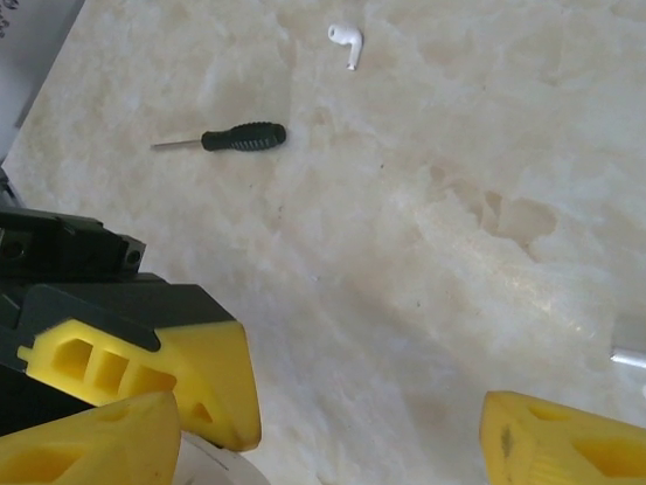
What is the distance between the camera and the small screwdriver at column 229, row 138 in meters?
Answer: 0.340 metres
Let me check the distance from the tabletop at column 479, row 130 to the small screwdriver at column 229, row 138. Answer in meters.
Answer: 0.178 metres
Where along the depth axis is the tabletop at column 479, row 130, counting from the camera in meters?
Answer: 0.259 metres
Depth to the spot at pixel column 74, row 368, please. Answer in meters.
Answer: 0.123 metres
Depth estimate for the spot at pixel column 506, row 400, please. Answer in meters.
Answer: 0.084 metres
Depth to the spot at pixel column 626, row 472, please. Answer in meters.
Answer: 0.071 metres
